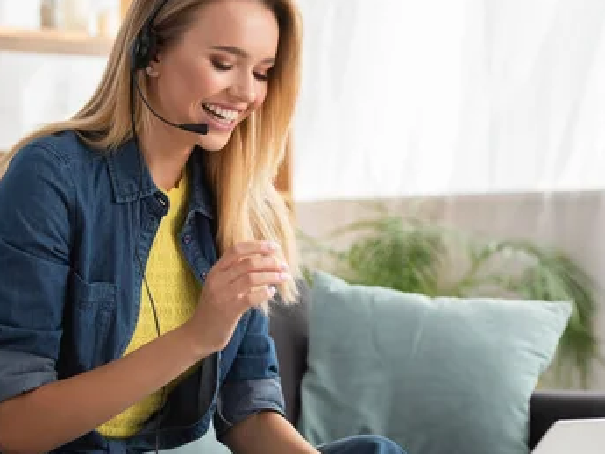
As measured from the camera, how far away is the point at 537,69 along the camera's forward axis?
3925mm

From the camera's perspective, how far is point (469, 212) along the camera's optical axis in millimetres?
4098

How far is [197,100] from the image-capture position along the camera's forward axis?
2.10m

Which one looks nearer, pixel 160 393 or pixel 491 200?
pixel 160 393

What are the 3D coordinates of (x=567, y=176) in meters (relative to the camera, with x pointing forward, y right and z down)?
(3.86, 0.65, -0.12)

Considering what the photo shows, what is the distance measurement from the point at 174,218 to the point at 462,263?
1.95 metres

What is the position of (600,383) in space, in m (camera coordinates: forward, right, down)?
(3.76, 0.71, 0.37)

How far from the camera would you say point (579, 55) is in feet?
12.5

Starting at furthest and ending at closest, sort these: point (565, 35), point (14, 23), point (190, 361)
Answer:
point (14, 23) > point (565, 35) > point (190, 361)

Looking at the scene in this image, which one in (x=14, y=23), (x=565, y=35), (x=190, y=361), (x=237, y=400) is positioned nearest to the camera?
(x=190, y=361)

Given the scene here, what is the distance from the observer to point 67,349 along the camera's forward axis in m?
2.05

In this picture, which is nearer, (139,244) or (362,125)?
(139,244)

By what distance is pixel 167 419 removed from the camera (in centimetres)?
217

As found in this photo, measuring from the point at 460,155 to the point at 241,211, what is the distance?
6.44ft

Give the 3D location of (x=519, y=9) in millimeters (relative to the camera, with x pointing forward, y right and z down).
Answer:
(3983, 546, -546)

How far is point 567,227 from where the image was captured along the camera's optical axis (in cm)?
386

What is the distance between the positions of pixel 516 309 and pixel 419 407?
312 millimetres

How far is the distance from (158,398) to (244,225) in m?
0.28

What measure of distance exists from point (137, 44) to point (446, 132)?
2176 millimetres

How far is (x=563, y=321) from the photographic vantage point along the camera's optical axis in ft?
10.2

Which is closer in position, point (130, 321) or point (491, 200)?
point (130, 321)

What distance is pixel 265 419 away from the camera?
2.19 m

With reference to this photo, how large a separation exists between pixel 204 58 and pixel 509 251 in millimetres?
1992
